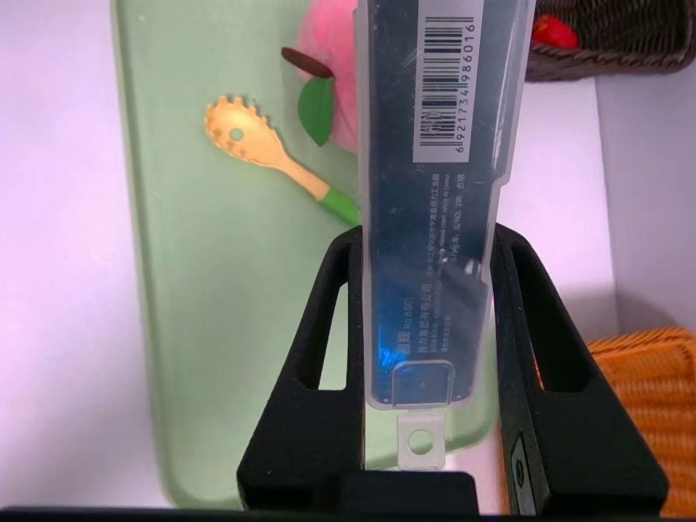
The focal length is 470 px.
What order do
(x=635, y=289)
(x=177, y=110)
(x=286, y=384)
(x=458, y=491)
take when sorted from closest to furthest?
(x=458, y=491), (x=286, y=384), (x=177, y=110), (x=635, y=289)

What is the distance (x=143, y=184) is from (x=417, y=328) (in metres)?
0.264

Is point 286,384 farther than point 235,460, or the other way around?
point 235,460

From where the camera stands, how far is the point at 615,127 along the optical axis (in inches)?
17.64

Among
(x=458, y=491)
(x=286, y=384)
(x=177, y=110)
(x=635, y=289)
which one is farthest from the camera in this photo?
(x=635, y=289)

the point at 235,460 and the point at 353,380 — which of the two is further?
the point at 235,460

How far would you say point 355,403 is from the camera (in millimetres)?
76

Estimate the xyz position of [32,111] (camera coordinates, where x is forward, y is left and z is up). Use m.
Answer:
(0.310, 0.198, 0.095)

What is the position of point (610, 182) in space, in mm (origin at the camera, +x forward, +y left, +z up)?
(459, -268, 80)

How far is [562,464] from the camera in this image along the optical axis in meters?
0.063

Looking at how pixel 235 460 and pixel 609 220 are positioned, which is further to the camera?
pixel 609 220

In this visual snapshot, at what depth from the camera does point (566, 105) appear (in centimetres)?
45.5

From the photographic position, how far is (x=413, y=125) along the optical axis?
0.321 feet

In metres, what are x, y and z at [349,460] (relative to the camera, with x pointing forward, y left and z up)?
(0.067, 0.000, -0.028)

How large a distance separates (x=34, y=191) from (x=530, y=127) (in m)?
0.401

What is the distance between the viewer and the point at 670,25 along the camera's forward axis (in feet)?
1.214

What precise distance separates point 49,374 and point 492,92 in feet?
1.054

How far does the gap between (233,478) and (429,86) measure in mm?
323

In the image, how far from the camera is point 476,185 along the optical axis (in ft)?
0.343

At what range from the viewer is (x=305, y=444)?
69 mm

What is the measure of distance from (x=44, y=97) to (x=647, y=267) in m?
0.505

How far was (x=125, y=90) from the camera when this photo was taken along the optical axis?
325 mm

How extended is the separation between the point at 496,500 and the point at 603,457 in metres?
0.402
